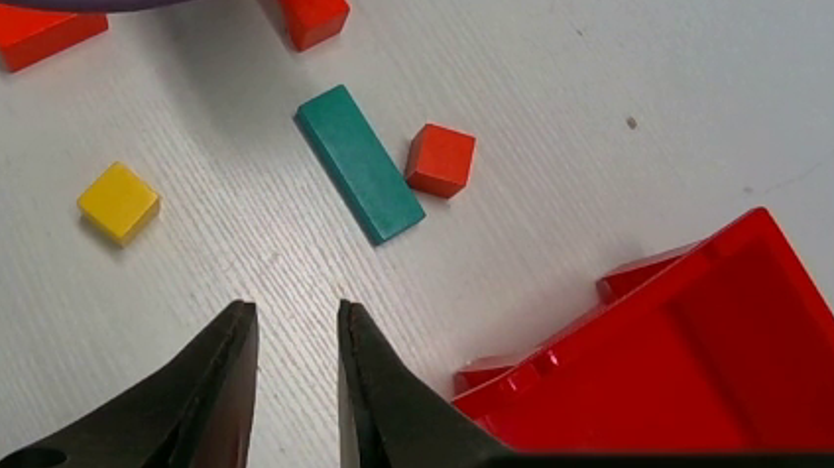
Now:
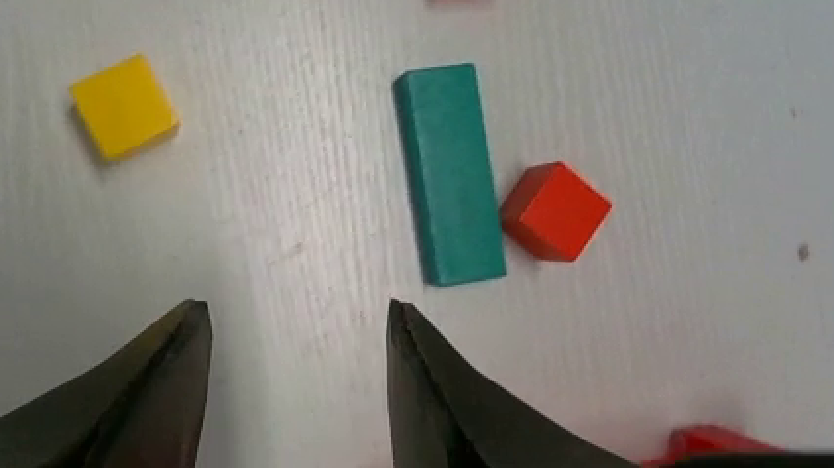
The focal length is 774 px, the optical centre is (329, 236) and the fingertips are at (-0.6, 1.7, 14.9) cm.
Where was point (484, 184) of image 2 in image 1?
[384, 160]
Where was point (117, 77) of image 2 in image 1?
[106, 181]
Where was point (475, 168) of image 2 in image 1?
[373, 152]
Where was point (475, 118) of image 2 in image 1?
[359, 120]
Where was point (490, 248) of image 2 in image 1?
[407, 201]
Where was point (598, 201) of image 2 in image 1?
[465, 138]
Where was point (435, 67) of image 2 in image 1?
[317, 97]
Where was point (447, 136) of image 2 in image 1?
[345, 138]
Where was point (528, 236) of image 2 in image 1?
[430, 184]
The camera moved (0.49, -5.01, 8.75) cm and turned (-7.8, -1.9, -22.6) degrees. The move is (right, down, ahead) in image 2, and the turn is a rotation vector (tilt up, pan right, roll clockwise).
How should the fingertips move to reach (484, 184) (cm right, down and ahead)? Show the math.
Match in image 1: (384, 160)
Lens distortion: small
Without the rotation = (384, 160) rotated by (7.8, 1.9, 22.6) degrees = (457, 87)
Parallax in y = 87 - 184 = -97 px
Pixels from centre = 87 - 236 = -149 px
Depth = (focal length · move down - pixels from centre · move ahead) / parallax = (774 · (-5.01) - (-149) · 8.75) / (-97) = (-3877.74 - (-1303.75)) / (-97) = -2573.99 / (-97) = 26.5 cm
Right of the camera = (x - centre x) · depth / focal length = (484 - 329) · 26.5 / 774 = 5.3 cm
Down from the camera = (y - centre y) · depth / focal length = (184 - 236) · 26.5 / 774 = -1.8 cm
Offset = (right, down, depth) - fingertips = (5.3, -1.8, 26.5) - (-0.6, 1.7, 14.9) = (5.9, -3.5, 11.6) cm
Is that point where the fingertips would close? no
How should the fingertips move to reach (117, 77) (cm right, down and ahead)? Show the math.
Match in image 1: (106, 181)
Lens distortion: small
Without the rotation = (106, 181) rotated by (7.8, 1.9, 22.6) degrees = (187, -2)
Parallax in y = -2 - 77 = -79 px
Pixels from centre = -2 - 236 = -238 px
Depth = (focal length · move down - pixels from centre · move ahead) / parallax = (774 · (-5.01) - (-238) · 8.75) / (-79) = (-3877.74 - (-2082.5)) / (-79) = -1795.24 / (-79) = 22.7 cm
Right of the camera = (x - centre x) · depth / focal length = (117 - 329) · 22.7 / 774 = -6.2 cm
Down from the camera = (y - centre y) · depth / focal length = (77 - 236) · 22.7 / 774 = -4.7 cm
Offset = (right, down, depth) - fingertips = (-6.2, -4.7, 22.7) - (-0.6, 1.7, 14.9) = (-5.6, -6.4, 7.8) cm
Is that point where the fingertips would close? no
